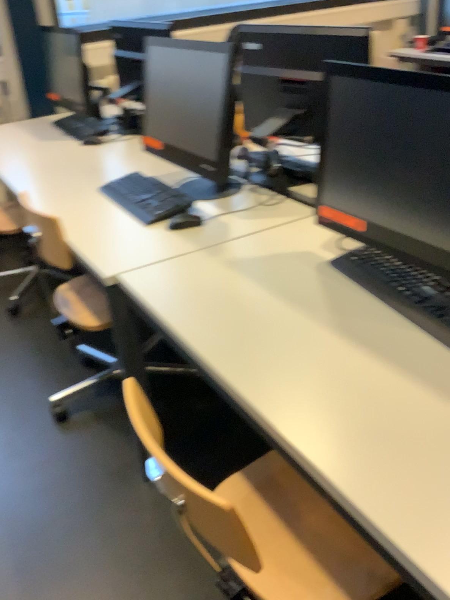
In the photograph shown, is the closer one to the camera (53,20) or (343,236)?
(343,236)

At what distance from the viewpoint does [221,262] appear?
5.21 ft

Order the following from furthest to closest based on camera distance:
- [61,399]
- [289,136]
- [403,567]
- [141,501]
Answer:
[61,399]
[289,136]
[141,501]
[403,567]

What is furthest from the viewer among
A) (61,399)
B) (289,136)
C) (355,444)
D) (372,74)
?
(61,399)

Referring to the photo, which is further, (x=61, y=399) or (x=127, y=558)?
(x=61, y=399)

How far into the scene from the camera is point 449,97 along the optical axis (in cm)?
112

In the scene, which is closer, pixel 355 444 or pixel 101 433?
pixel 355 444

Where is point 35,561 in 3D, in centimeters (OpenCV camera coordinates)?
(-52, 72, 168)

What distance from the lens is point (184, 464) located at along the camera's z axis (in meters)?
1.83

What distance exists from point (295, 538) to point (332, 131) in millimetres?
909

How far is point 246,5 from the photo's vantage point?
170 inches

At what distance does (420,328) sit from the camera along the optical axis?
1243 millimetres

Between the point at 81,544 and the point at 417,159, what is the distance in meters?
1.35

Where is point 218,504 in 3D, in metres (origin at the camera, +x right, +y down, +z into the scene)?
(-0.01, 0.29, 0.86)

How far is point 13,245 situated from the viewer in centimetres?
376

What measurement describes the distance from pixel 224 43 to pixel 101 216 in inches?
25.3

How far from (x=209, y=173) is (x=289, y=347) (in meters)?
0.95

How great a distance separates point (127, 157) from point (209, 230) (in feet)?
2.96

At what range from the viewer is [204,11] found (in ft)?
13.7

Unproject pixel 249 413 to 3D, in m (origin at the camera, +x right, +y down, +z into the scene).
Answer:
(0.04, 0.20, 1.08)

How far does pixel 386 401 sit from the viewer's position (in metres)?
1.06

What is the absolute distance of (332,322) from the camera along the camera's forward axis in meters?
1.29

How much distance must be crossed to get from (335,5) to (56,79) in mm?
2260
